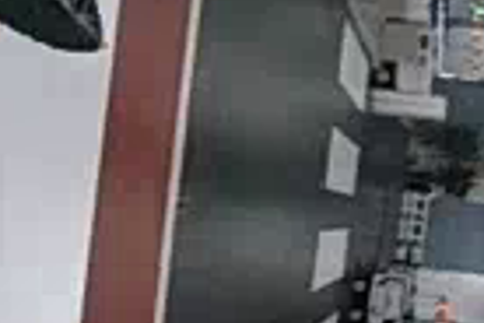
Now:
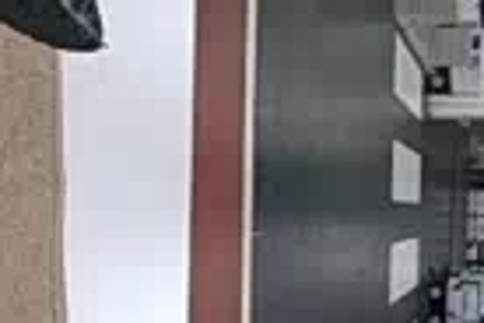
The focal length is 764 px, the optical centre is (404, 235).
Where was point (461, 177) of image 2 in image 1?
[397, 176]
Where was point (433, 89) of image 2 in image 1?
[377, 83]
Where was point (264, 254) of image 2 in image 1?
[189, 221]
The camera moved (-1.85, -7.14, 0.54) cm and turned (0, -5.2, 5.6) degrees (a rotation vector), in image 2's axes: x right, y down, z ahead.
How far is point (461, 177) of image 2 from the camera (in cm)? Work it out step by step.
Same point in image 1: (397, 176)
Lens distortion: small
Corrected for the turn = (397, 176) rotated by (0, 5.2, -5.6) degrees = (461, 173)
Shift in y = 173 - 177 = -4 px, too small to triangulate
Depth ≈ 1137.6 cm
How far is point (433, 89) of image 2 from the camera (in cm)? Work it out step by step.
Same point in image 1: (377, 83)
Lens distortion: small
Corrected for the turn = (377, 83) rotated by (0, 5.2, -5.6) degrees = (432, 83)
Shift in y = 83 - 89 = -6 px, too small to triangulate
Depth ≈ 936.7 cm
